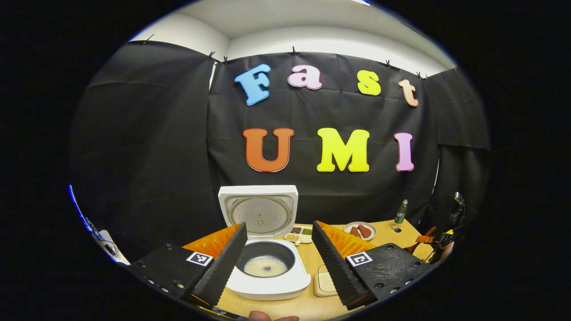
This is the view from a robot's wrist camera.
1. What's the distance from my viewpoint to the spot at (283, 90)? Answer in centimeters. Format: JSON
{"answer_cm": 79.9}
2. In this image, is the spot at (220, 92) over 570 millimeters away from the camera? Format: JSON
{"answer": true}
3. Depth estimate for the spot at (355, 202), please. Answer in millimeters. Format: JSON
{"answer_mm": 794}
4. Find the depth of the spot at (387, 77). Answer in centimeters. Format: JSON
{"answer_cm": 63.2}
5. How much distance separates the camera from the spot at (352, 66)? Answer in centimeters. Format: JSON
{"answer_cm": 68.8}
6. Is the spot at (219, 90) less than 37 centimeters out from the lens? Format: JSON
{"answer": false}
